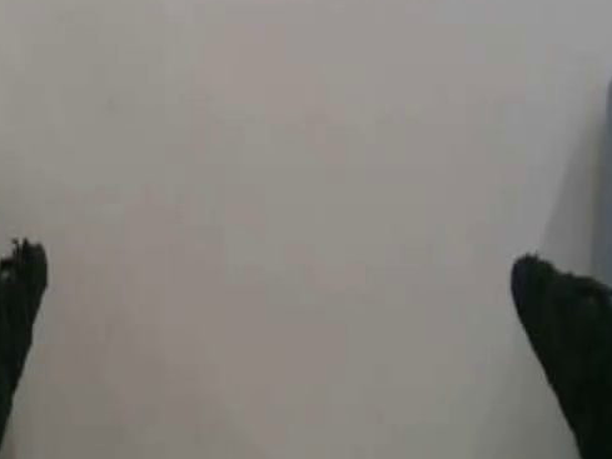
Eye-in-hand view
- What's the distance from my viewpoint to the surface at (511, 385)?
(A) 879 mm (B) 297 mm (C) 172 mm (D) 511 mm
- A
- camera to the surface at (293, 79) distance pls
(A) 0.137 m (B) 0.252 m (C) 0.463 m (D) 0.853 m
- D
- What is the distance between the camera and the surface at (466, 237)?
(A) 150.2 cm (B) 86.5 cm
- B
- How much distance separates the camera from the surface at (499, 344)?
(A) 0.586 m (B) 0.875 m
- B
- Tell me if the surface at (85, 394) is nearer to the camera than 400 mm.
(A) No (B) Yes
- A
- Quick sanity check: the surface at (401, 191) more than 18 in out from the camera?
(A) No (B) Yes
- B
